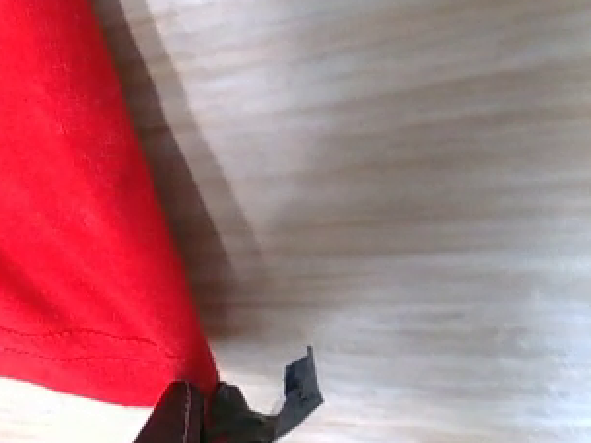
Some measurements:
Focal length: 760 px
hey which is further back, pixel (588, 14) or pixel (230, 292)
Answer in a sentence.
Of pixel (588, 14) and pixel (230, 292), the camera is farther from pixel (230, 292).

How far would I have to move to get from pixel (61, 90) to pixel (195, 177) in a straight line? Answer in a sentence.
A straight line from pixel (61, 90) to pixel (195, 177) would be 2.6 centimetres long.

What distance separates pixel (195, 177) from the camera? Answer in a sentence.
The range from the camera to pixel (195, 177) is 12.9 centimetres.

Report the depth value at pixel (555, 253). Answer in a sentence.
Along the camera's viewing axis, pixel (555, 253) is 11.6 centimetres out.

